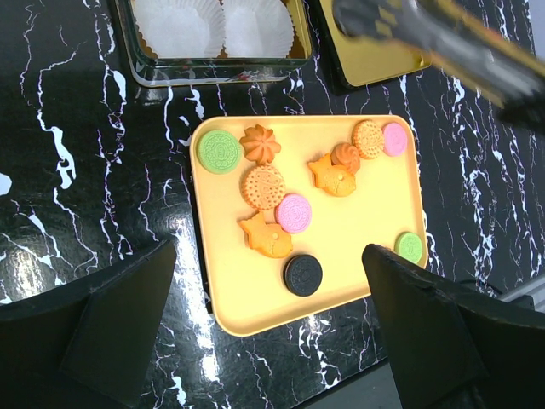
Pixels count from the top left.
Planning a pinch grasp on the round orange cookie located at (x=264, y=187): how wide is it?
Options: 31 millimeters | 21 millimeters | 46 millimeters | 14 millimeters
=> 46 millimeters
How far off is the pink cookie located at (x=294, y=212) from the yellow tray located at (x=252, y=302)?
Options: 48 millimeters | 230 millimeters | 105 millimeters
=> 105 millimeters
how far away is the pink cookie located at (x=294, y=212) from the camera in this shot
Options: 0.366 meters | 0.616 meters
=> 0.366 meters
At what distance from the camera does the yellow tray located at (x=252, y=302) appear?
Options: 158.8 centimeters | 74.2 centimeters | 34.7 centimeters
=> 34.7 centimeters
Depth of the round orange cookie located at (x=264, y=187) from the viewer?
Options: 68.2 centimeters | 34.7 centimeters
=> 34.7 centimeters
